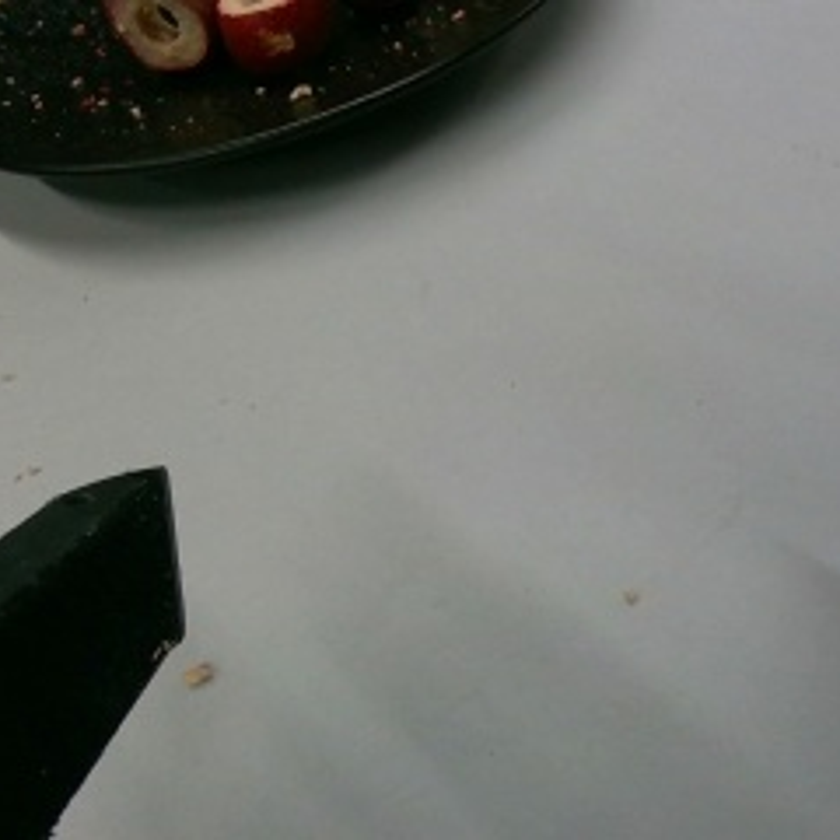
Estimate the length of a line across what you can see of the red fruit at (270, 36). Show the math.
Real span ≈ 2.7 cm
Opposite edges: (222, 36), (327, 36)
Apparent span = 327 − 222 = 105 px
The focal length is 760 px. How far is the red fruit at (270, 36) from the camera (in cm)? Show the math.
Distance from the camera = focal length × real span / apparent span = 760 × 2.7 / 105 = 19.5 cm
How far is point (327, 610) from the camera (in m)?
0.123
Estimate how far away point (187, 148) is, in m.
0.166
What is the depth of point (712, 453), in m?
0.127
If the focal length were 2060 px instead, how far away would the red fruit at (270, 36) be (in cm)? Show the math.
Distance from the camera = focal length × real span / apparent span = 2060 × 2.7 / 105 = 53.0 cm
